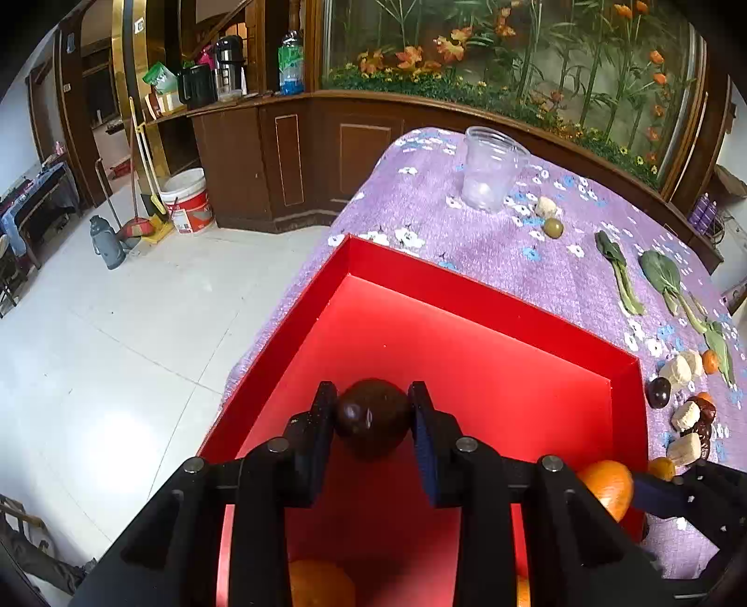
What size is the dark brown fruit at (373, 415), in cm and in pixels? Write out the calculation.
True size ≈ 3.0 cm
Endpoints: (344, 441), (402, 391)
Size in the image = √((402 − 344)² + (441 − 391)²) = 77 px
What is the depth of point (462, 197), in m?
0.31
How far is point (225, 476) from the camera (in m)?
0.07
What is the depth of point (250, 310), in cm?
113.3
